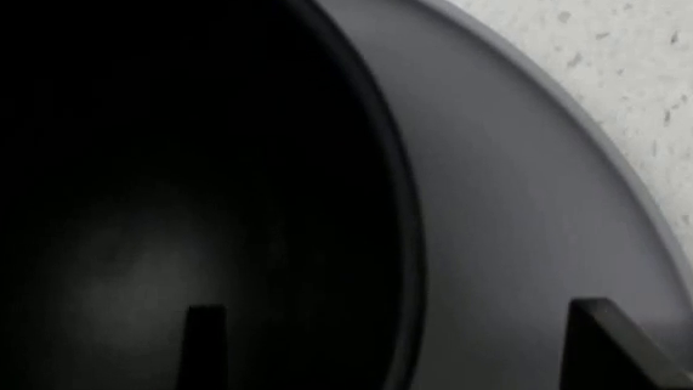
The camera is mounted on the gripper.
Please tell me the depth of pixel 461,195 as seen from the camera. Answer in metres. Roughly is fine.
0.21 m

Tell me the distance from the viewpoint to pixel 512,148. Answer in metres. Roughly is fine.
0.21 m

What's the depth to pixel 530,326 (metres)? Roughly is fine.
0.21 m

In the actual world, pixel 512,148 is how far from pixel 432,212 (metres)? Roughly is fine.
0.02 m

i need the depth for pixel 104,235
Answer in metres. Roughly is fine.
0.20 m

Depth to pixel 677,13, please. Answer in metres. Roughly is fine.
0.22 m

Say the depth of pixel 437,186. Answer in metres. Roughly is fine.
0.21 m

Depth of pixel 432,212 from the viewer (metres)? Roughly is fine.
0.21 m

